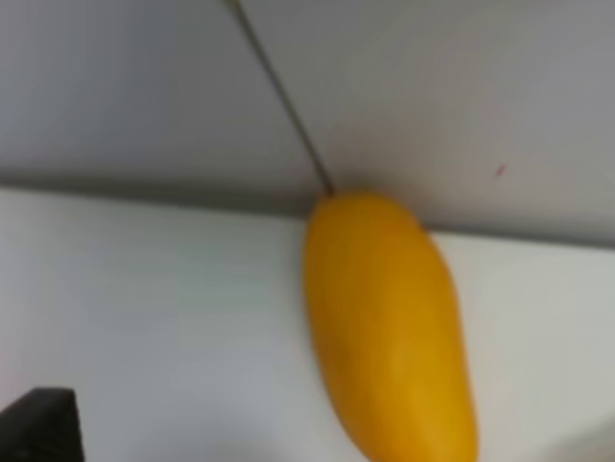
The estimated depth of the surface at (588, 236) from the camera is 36cm.
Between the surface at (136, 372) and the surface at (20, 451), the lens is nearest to the surface at (20, 451).
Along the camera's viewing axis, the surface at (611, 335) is 34cm out.
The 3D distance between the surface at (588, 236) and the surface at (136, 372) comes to 20cm.
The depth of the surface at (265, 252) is 39cm.
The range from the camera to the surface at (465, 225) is 37cm.
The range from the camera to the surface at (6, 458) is 11cm.
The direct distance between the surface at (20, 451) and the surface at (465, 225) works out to 28cm.
